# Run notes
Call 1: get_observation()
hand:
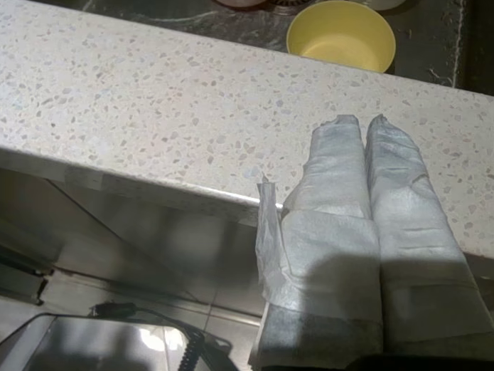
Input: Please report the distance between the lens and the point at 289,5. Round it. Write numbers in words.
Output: fifty-nine centimetres
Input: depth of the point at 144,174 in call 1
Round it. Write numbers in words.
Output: twenty-five centimetres
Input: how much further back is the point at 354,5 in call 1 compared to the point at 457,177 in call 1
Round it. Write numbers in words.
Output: twenty-eight centimetres
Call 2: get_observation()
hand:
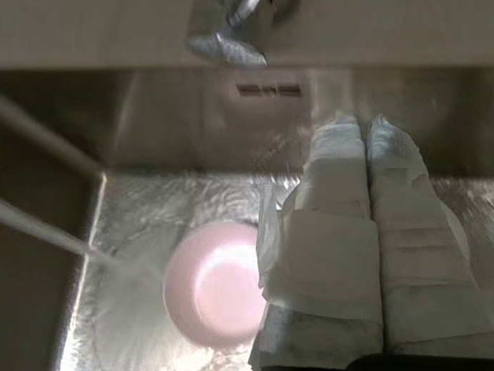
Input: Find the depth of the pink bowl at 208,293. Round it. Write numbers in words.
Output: forty-nine centimetres
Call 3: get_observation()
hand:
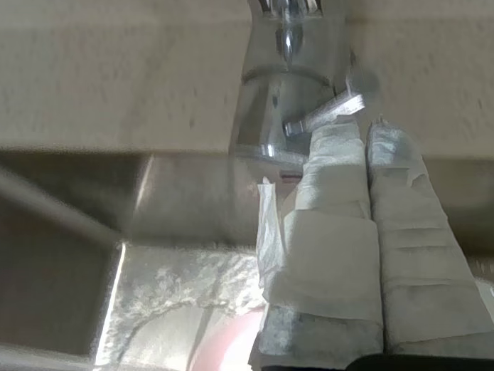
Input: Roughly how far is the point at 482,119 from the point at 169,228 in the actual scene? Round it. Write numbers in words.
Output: thirty centimetres
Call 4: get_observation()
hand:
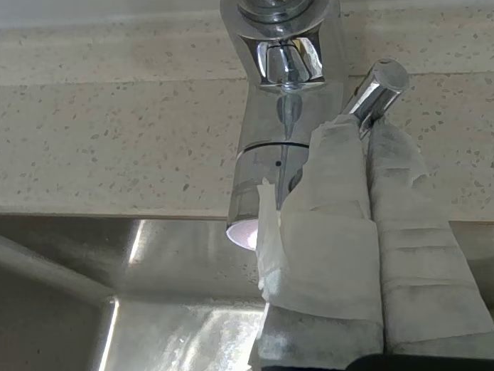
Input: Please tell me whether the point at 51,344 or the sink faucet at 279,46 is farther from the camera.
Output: the point at 51,344
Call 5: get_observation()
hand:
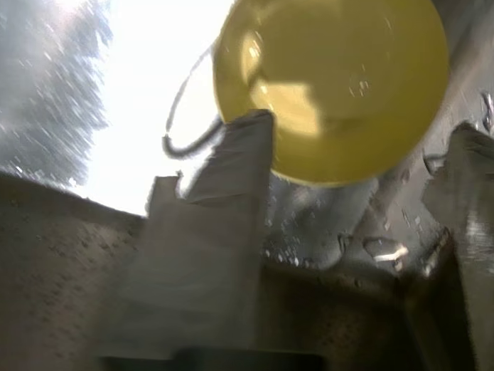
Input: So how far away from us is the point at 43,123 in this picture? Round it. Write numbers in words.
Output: twenty-eight centimetres
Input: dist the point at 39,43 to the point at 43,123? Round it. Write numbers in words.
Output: four centimetres
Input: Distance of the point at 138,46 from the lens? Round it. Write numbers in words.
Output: twenty-six centimetres
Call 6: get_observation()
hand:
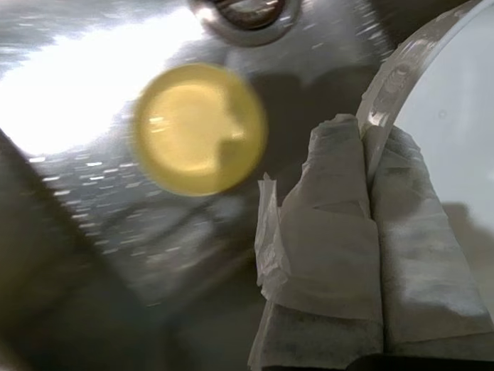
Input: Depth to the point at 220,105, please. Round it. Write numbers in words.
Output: forty-seven centimetres
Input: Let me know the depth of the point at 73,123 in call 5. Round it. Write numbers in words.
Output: twenty-eight centimetres
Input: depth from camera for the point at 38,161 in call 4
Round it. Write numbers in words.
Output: thirty-two centimetres
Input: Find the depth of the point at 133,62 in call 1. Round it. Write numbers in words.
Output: twenty-eight centimetres
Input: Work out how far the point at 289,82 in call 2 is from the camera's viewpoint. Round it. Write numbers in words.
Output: thirty-five centimetres
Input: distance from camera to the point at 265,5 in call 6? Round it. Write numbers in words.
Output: forty-eight centimetres
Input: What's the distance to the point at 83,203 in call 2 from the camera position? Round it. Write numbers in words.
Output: fifty-six centimetres
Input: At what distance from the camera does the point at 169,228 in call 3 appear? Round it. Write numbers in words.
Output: forty-five centimetres
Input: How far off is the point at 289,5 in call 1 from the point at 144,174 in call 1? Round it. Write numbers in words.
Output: forty-two centimetres
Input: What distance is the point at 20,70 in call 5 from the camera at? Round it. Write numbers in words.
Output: twenty-seven centimetres
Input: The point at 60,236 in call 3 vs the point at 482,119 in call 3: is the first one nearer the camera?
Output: nope
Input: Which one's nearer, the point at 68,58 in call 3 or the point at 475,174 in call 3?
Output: the point at 475,174 in call 3
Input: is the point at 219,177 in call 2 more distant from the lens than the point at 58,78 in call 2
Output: yep
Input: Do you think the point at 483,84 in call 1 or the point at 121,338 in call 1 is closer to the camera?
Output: the point at 483,84 in call 1
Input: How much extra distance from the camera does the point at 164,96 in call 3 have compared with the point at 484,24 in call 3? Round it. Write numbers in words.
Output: five centimetres
